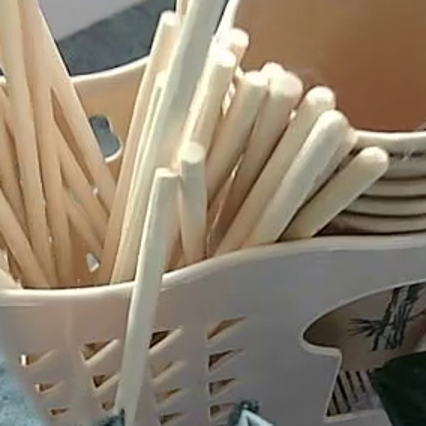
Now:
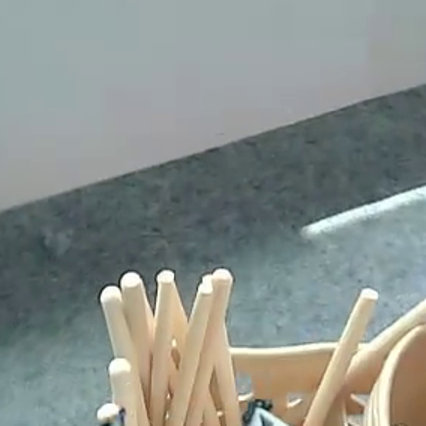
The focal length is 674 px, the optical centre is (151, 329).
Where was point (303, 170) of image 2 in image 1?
hidden
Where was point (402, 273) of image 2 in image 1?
hidden
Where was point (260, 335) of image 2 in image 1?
hidden
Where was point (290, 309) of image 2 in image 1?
hidden
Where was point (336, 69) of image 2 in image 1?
out of view
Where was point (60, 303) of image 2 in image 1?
out of view
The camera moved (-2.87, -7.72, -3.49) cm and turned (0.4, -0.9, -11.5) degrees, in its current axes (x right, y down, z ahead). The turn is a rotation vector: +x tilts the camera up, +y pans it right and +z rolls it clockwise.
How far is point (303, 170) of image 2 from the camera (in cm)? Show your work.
Match in image 1: hidden, so can't triangulate
Estimated depth ≈ 48.3 cm
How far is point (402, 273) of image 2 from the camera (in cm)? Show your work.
Match in image 1: hidden, so can't triangulate
Estimated depth ≈ 42.7 cm
